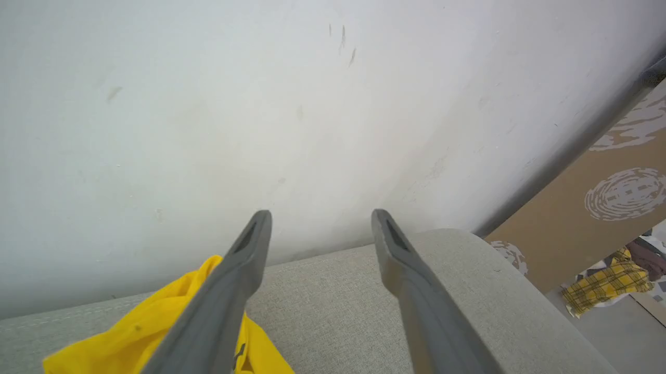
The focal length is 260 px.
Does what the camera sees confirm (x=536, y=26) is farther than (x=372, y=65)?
Yes

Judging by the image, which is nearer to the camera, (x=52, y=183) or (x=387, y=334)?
(x=52, y=183)

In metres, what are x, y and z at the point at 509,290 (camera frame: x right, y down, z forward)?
(0.300, 0.181, 0.419)

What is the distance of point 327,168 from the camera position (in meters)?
0.304

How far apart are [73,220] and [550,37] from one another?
55.5 cm

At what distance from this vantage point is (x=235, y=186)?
0.863 ft

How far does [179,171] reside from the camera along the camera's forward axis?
0.222m

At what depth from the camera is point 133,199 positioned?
0.222 m

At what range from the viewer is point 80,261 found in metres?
0.241

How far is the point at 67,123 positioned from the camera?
160mm

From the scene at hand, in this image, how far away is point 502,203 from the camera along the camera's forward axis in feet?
2.618

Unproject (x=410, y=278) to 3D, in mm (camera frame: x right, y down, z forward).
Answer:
(22, 27, 72)

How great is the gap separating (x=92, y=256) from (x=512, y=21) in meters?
0.497

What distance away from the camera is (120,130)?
17.7 centimetres

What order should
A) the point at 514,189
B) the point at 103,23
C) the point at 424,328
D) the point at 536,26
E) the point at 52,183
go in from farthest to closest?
the point at 514,189, the point at 536,26, the point at 52,183, the point at 103,23, the point at 424,328

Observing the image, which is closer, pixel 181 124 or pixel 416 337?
pixel 416 337

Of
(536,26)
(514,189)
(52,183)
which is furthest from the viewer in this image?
(514,189)

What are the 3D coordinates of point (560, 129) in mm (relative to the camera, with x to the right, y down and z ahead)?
(527, -122, 566)

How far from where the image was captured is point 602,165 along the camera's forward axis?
616mm

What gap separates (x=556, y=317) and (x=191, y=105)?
2.013 feet

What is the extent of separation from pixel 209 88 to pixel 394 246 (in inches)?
6.82

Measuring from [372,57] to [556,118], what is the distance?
1.685ft

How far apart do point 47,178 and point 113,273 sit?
0.143m
